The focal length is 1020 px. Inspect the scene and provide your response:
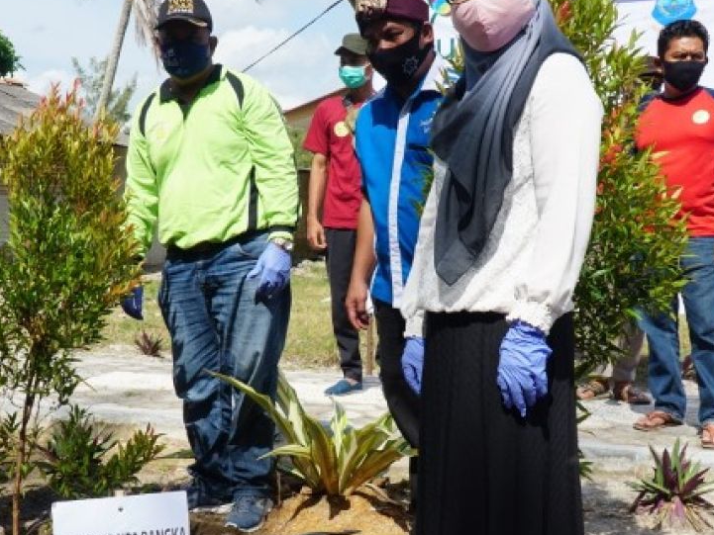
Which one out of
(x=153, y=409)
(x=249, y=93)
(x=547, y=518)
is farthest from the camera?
(x=153, y=409)

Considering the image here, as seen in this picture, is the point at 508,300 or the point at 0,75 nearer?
the point at 508,300

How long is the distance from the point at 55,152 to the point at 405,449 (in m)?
2.04

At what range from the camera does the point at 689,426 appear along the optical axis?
627 centimetres

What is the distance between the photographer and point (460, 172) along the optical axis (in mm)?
2732

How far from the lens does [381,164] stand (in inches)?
151

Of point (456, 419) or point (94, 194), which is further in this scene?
point (94, 194)

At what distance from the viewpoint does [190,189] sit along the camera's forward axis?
174 inches

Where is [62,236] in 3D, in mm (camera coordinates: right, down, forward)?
(-1010, -106, 3458)

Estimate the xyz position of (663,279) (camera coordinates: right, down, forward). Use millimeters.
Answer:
(1095, 44, 3708)

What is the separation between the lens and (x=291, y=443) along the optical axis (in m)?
4.67

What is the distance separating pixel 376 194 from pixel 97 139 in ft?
3.43

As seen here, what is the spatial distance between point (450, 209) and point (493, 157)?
0.22 metres

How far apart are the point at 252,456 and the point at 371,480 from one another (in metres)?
0.57

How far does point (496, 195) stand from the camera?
2.68 meters

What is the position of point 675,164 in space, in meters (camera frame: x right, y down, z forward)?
(1.75, -0.56, 5.70)

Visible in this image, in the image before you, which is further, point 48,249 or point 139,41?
point 139,41

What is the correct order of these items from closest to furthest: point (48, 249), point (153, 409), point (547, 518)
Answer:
point (547, 518), point (48, 249), point (153, 409)

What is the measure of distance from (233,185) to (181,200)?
0.23 m

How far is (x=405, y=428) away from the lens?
154 inches

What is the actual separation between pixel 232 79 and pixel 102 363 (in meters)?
5.14

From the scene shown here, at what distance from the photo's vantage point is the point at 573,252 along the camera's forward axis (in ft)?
8.40

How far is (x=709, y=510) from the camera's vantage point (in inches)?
185
